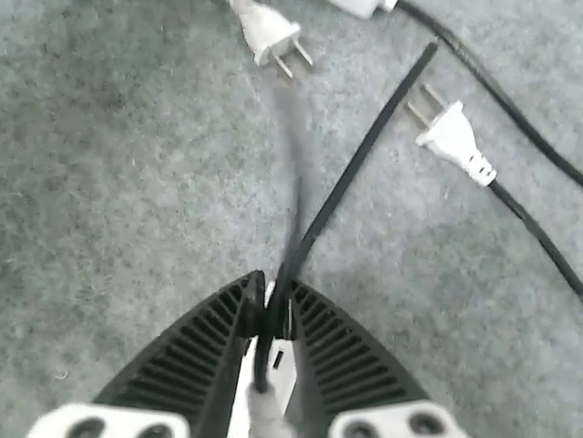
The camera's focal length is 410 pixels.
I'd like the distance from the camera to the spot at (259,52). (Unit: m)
Roughly 0.182 metres.
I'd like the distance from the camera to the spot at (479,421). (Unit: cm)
About 17.1 centimetres from the camera.
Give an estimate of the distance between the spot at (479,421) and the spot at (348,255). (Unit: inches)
Roughly 3.4 inches in a straight line.
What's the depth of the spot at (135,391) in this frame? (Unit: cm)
It's roughly 8.0 centimetres from the lens.
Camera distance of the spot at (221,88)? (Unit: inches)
About 7.3 inches.
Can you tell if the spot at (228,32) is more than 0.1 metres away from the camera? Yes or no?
yes
